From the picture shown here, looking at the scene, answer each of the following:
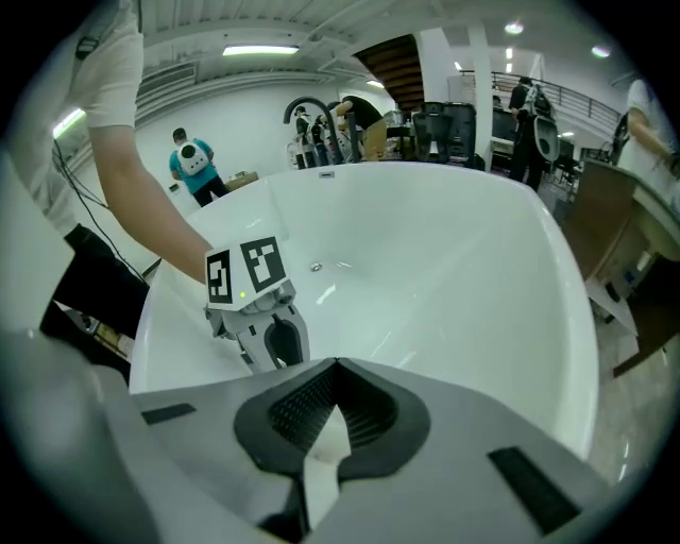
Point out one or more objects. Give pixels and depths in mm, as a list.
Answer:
- faucet (333, 135): 520 mm

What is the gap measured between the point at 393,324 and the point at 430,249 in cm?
29.6

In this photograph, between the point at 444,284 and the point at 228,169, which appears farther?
the point at 228,169

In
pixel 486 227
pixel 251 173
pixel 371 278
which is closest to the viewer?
pixel 486 227

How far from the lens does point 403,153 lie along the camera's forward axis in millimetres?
2003

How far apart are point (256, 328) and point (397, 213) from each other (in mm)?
545

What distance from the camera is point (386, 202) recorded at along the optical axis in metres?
0.540

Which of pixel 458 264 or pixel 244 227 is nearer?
pixel 458 264

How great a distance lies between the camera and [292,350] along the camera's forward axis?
0.698 feet

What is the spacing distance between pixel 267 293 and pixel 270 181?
122.9cm

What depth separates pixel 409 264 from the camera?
1.944 ft

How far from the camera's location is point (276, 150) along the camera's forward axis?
2842 mm

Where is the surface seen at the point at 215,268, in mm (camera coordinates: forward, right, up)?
(144, -134, 9)

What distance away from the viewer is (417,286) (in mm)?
602

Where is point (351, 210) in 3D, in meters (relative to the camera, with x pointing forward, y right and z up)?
(0.667, 0.037, 0.285)

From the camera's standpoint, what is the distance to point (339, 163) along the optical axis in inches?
24.08

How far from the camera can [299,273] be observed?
858 mm

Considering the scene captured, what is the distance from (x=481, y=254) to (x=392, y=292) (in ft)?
1.172
